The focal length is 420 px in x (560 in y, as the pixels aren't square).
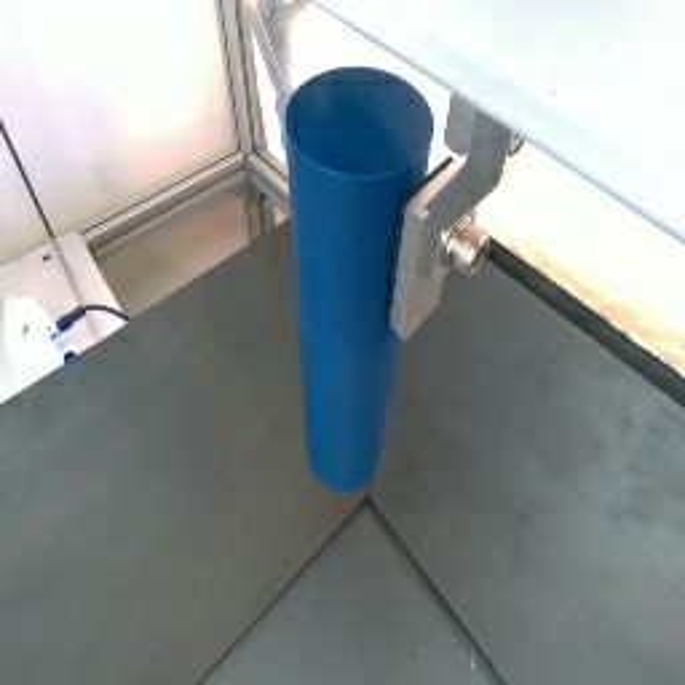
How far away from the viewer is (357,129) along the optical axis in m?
0.117

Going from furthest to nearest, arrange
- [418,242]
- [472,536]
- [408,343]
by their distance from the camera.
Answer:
[408,343]
[472,536]
[418,242]

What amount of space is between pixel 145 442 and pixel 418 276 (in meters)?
0.255

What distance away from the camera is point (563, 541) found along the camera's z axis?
307 mm

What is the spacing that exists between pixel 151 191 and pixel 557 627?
721mm

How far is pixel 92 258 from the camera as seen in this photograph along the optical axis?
650 mm

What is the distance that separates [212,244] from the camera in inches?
32.65

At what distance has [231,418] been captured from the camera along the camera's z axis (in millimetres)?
337

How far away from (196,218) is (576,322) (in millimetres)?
661

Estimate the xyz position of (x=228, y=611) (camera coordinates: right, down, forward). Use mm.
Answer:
(-85, 160, 333)

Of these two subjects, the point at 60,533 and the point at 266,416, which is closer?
the point at 60,533

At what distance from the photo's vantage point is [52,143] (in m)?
0.602

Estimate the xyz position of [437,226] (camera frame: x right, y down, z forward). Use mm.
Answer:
(28, -24, 112)

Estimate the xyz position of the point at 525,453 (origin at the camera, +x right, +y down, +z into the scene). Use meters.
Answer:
(0.150, 0.064, 0.328)

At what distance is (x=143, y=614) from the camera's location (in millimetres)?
303

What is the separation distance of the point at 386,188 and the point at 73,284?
0.572m

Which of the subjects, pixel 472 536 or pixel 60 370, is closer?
pixel 60 370

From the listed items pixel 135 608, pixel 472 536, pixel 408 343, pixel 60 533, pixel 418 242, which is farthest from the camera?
pixel 408 343

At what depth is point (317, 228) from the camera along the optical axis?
4.91 inches

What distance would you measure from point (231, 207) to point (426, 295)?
760 millimetres

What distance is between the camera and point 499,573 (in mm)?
329

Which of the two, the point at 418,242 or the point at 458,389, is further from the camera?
the point at 458,389

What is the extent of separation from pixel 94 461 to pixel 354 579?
8.76 inches
